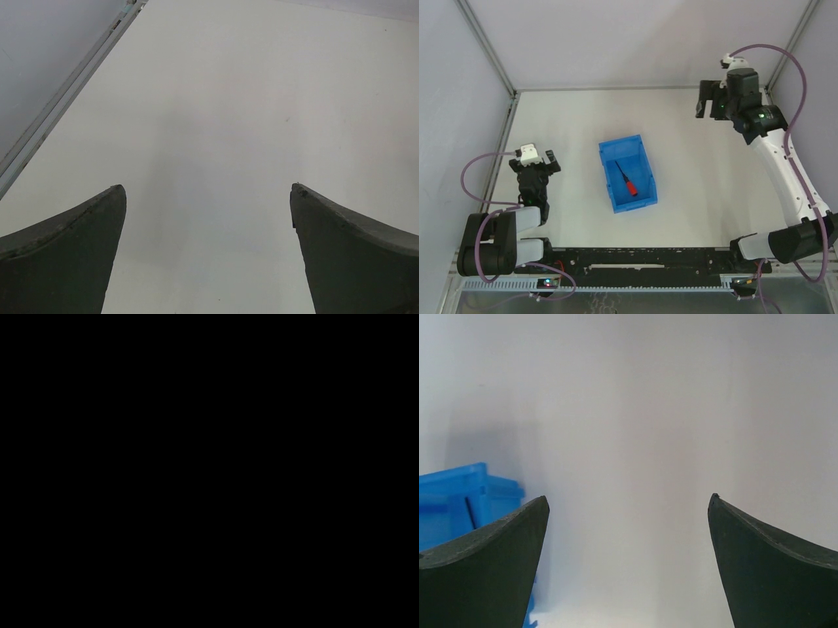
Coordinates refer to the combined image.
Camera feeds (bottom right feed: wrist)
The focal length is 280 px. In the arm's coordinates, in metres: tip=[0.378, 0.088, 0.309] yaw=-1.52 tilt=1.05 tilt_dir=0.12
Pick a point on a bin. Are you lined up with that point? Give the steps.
Bin: at (429, 503)
Spot straight below the gripper: (652, 507)
Error right in the image ≈ -0.346 m
Error up in the image ≈ 0.006 m
Image right, in the arm's axes = (cos(yaw), sin(yaw)) = (cos(-1.52), sin(-1.52)) = (0.051, -0.999)
Image up, in the arm's axes = (-sin(yaw), cos(yaw)) = (0.999, 0.051)
Move = error right × image right + error up × image up = -0.346 × (0.051, -0.999) + 0.006 × (0.999, 0.051) = (-0.012, 0.346) m
New position = tip + move = (0.378, 0.088) + (-0.012, 0.346) = (0.366, 0.434) m
Distance to move = √((-0.012)² + 0.346²) = 0.346 m
Lined up (within 0.02 m)? 0.346 ≥ 0.02, so no
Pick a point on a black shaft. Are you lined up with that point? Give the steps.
Black shaft: at (470, 512)
Spot straight below the gripper: (652, 507)
Error right in the image ≈ -0.301 m
Error up in the image ≈ -0.010 m
Image right, in the arm's axes = (cos(yaw), sin(yaw)) = (cos(-1.52), sin(-1.52)) = (0.051, -0.999)
Image up, in the arm's axes = (-sin(yaw), cos(yaw)) = (0.999, 0.051)
Move = error right × image right + error up × image up = -0.301 × (0.051, -0.999) + (-0.010) × (0.999, 0.051) = (-0.025, 0.300) m
New position = tip + move = (0.378, 0.088) + (-0.025, 0.300) = (0.353, 0.388) m
Distance to move = √((-0.025)² + 0.300²) = 0.301 m
Lined up (within 0.02 m)? 0.301 ≥ 0.02, so no
